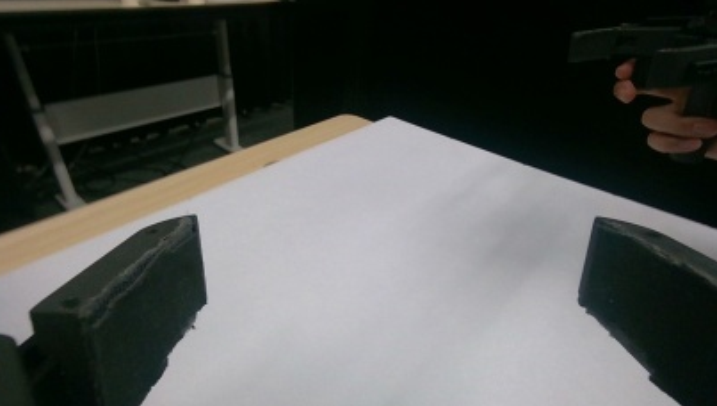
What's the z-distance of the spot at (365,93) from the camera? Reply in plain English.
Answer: Close to 133.6cm.
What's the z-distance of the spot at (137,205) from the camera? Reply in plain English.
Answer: Close to 46.2cm.
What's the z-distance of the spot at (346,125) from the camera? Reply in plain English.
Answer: Close to 70.7cm.
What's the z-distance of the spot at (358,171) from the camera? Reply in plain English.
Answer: Close to 52.6cm.
